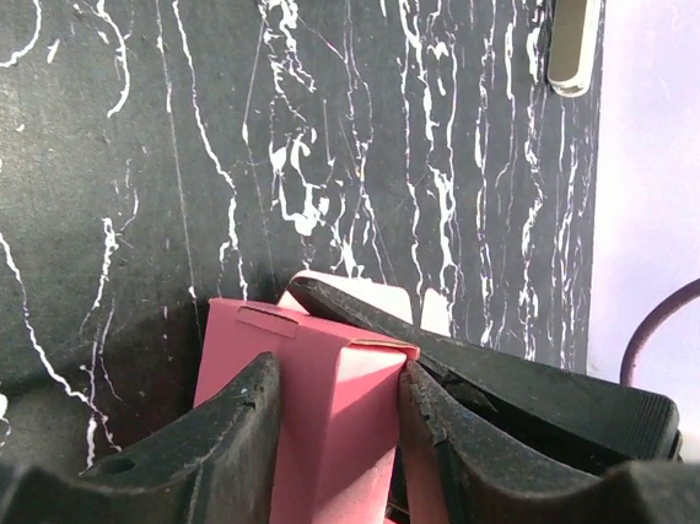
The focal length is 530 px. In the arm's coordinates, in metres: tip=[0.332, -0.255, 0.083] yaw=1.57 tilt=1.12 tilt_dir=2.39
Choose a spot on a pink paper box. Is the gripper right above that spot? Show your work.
Pink paper box: at (343, 361)
Spot straight below the gripper: (223, 339)
Gap right in the picture ≈ -0.015 m, after correcting for the viewing angle (in raw pixels, the point is right of the landing spot)
Gap up in the picture ≈ 0.006 m, after correcting for the viewing angle (in raw pixels, the point is below the landing spot)
Picture right, in the arm's axes = (cos(yaw), sin(yaw)) = (cos(1.57), sin(1.57)) = (0.001, 1.000)
Picture up, in the arm's axes = (-sin(yaw), cos(yaw)) = (-1.000, 0.001)
Move = gap right × picture right + gap up × picture up = -0.015 × (0.001, 1.000) + 0.006 × (-1.000, 0.001) = (-0.006, -0.015) m
Target = tip + move = (0.332, -0.255) + (-0.006, -0.015) = (0.326, -0.270) m
Length of the move = √((-0.006)² + (-0.015)²) = 0.016 m
Lined up (within 0.02 m)? 0.016 < 0.02, so yes
